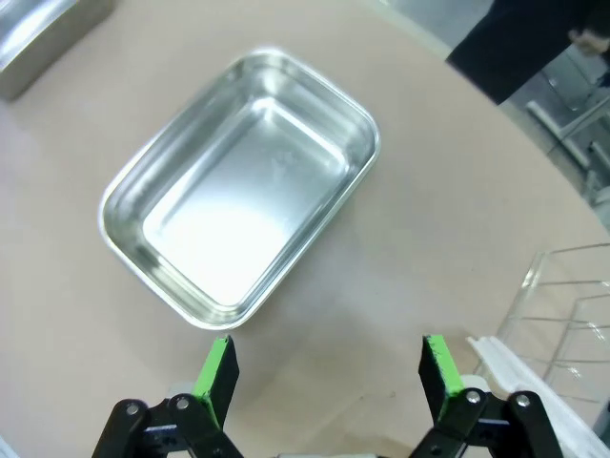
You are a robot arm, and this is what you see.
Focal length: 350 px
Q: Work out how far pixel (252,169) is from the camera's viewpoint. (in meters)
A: 0.274 m
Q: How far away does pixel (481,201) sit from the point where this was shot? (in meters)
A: 0.293 m
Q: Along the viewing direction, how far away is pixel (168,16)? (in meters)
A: 0.293 m
